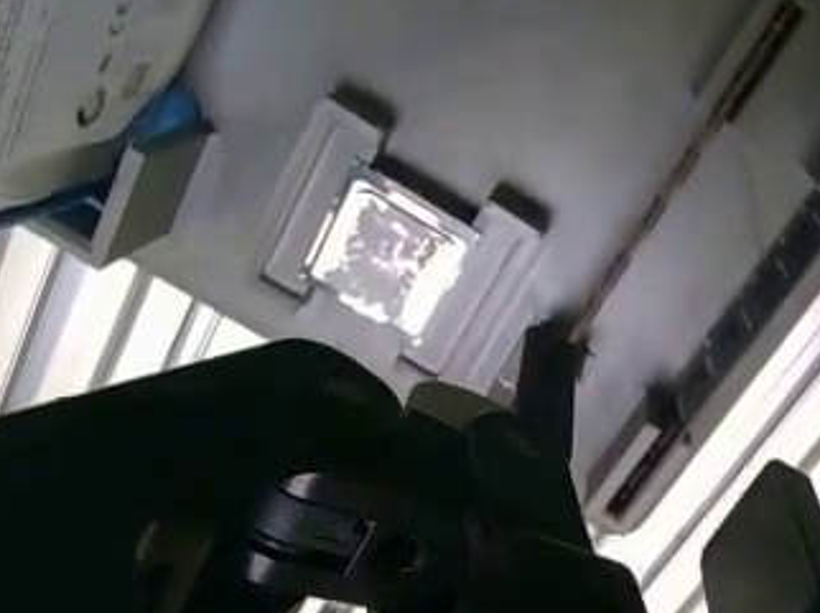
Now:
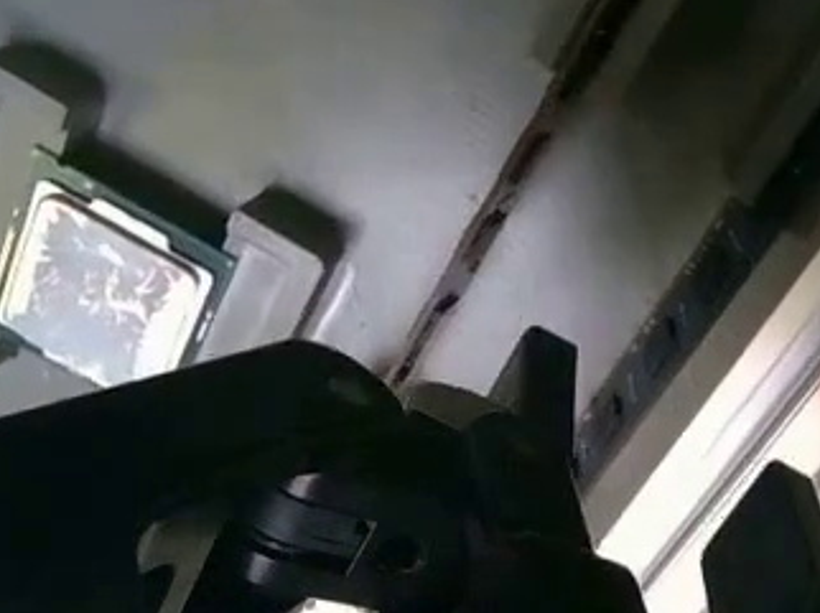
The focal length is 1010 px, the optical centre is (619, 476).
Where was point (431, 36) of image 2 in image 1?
[620, 88]
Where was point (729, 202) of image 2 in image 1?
[812, 195]
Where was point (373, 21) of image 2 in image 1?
[582, 78]
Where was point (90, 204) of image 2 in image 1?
[388, 196]
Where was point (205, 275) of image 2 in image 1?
[460, 244]
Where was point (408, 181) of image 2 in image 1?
[597, 182]
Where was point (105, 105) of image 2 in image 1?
[394, 129]
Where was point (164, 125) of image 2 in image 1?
[435, 144]
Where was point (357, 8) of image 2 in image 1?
[573, 69]
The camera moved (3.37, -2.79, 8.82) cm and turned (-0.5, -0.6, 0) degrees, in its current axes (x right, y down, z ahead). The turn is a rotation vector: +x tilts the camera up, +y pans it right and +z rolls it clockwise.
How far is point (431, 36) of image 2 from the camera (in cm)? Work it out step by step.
In image 1: (620, 88)
Lens distortion: small
With the camera's turn undone = (620, 88) rotated by (0.5, 0.6, 0) degrees = (631, 78)
Disparity in x = 631 - 431 = 200 px
Pixels from centre = 631 - 619 = 12 px
Depth = (focal length * move right - pixels from centre * move ahead) / disparity = (1010 * 3.37 - 12 * 8.82) / 200 = (3403.7 - 105.84) / 200 = 3297.86 / 200 = 16.5 cm
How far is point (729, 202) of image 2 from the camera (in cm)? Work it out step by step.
In image 1: (812, 195)
Lens distortion: small
With the camera's turn undone = (812, 195) rotated by (0.5, 0.6, 0) degrees = (823, 185)
Disparity in x = 823 - 729 = 94 px
Pixels from centre = 823 - 619 = 204 px
Depth = (focal length * move right - pixels from centre * move ahead) / disparity = (1010 * 3.37 - 204 * 8.82) / 94 = (3403.7 - 1799.28) / 94 = 1604.42 / 94 = 17.1 cm
